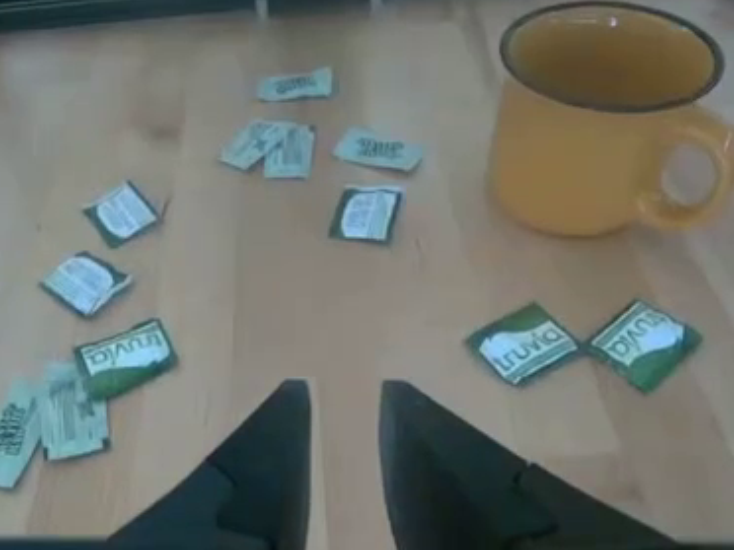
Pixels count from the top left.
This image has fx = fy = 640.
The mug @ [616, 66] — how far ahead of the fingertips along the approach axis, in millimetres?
312 mm

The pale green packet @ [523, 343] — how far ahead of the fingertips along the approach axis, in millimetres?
215 mm

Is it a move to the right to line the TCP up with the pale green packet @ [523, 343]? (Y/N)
Y

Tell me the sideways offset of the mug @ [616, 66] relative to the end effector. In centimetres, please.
right: 19.0 cm

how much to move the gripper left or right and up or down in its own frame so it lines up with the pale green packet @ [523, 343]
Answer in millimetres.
right: 118 mm, then down: 74 mm

